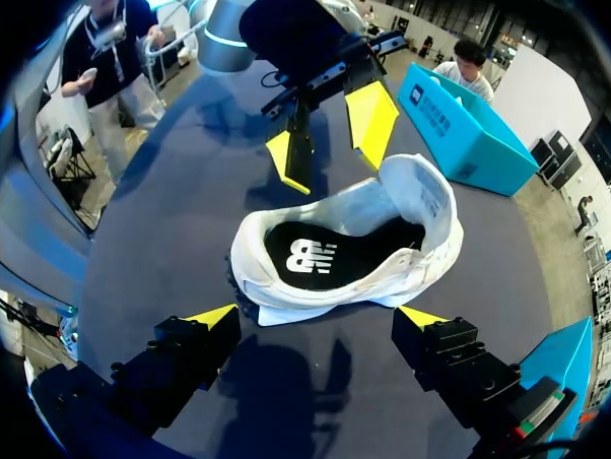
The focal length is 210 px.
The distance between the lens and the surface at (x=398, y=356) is 20.0 cm.
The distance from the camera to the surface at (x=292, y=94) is 15.0 cm.
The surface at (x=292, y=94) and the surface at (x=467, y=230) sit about 36.0 cm from each other.
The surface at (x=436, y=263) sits 20.2 cm from the camera.
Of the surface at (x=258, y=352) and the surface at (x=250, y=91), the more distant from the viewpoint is the surface at (x=250, y=91).
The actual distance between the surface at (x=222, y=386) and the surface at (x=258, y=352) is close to 5.8 cm.
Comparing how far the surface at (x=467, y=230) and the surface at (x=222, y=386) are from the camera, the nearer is the surface at (x=222, y=386).
